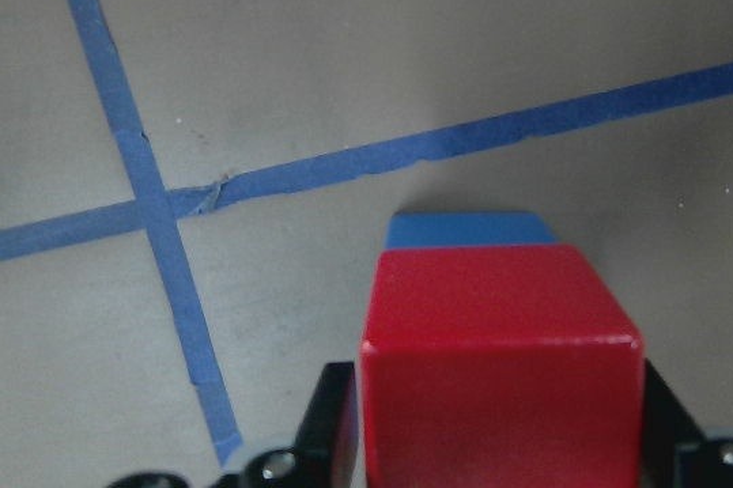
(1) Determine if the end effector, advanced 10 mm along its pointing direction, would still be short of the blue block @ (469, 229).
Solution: yes
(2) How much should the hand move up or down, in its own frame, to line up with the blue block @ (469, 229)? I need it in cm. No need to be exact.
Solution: 3 up
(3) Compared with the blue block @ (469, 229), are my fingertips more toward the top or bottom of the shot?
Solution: bottom
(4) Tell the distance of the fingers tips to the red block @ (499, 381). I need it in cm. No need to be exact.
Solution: 5
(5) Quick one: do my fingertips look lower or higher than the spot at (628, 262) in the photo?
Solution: lower
